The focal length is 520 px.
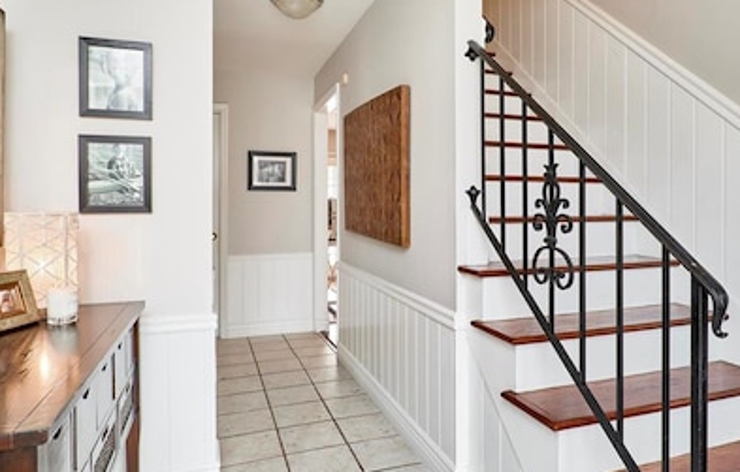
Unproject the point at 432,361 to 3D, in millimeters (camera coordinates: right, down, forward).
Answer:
(292, 572, 2378)

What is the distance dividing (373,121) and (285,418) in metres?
1.77

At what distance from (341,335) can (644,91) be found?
2679mm

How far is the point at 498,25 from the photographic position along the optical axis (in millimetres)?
3544

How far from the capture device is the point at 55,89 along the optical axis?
2047mm

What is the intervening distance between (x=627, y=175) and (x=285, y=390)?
248 centimetres

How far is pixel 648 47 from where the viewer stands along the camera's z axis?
226 cm

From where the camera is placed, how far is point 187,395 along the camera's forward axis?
2267mm

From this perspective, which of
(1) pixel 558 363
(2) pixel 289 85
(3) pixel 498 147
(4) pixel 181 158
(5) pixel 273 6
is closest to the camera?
(1) pixel 558 363

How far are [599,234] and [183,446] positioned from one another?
2.10 m

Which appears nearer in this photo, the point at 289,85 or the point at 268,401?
the point at 268,401

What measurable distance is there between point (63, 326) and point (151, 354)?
0.51 meters

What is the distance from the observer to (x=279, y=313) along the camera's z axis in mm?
5088

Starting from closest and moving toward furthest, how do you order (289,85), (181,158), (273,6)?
(181,158)
(273,6)
(289,85)

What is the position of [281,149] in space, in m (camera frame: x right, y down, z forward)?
(-0.82, -0.83, 5.00)

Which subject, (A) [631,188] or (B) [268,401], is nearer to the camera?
(A) [631,188]

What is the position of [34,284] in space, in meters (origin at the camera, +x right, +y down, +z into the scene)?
(-1.12, 0.16, 1.87)

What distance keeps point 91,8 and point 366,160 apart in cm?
157

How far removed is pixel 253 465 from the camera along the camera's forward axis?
2.54m

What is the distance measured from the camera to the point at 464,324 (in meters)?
2.12

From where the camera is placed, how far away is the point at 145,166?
7.05 feet

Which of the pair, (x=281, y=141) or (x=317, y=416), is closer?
(x=317, y=416)

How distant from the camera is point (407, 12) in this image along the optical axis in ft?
8.56
